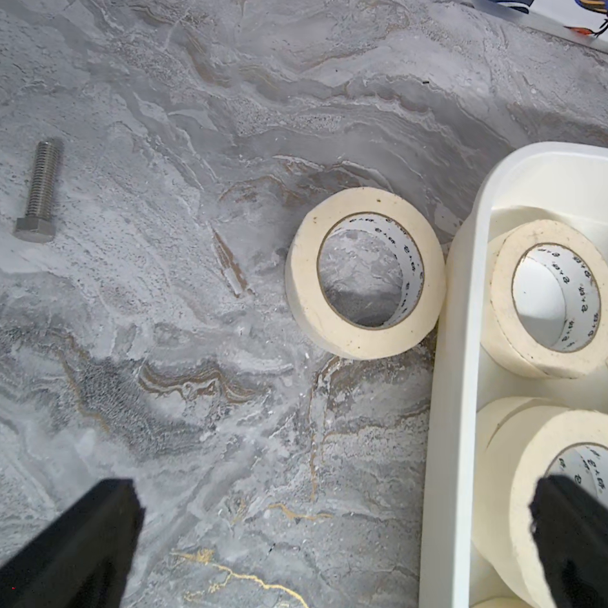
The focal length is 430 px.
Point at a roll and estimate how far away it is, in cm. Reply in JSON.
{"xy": [364, 209], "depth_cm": 31.5}
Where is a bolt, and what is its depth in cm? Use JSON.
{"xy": [33, 228], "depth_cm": 27.3}
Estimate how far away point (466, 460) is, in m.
0.23
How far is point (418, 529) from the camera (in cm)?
30.7
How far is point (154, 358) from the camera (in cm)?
29.2
